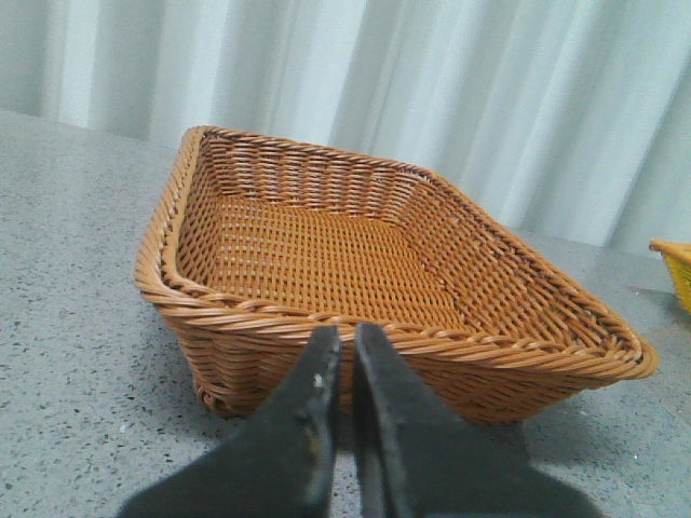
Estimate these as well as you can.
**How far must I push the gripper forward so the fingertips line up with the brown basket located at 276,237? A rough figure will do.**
The along-axis distance from the fingertips to the brown basket located at 276,237 works out to 28 cm.

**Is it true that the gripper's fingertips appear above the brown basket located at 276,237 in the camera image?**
No.

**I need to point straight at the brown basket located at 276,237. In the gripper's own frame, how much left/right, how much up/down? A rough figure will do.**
The sideways and vertical offset from the gripper's axis to the brown basket located at 276,237 is 5 cm to the left and 7 cm down.

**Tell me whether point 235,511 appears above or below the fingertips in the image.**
In the image, point 235,511 is below the fingertips.

